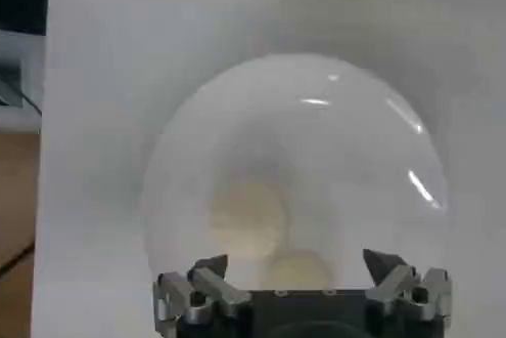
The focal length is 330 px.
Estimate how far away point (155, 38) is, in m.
0.326
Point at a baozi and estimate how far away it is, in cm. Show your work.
Location: (299, 272)
Endpoints: (267, 269), (328, 269)
Apparent size = 328 − 267 = 61 px
True size ≈ 6.6 cm
Depth = focal length × true size ÷ apparent size = 330 × 6.6 ÷ 61 = 35.7 cm
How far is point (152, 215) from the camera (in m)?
0.318
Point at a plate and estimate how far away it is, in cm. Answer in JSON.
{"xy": [361, 152], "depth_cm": 35.4}
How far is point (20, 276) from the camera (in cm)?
96.6
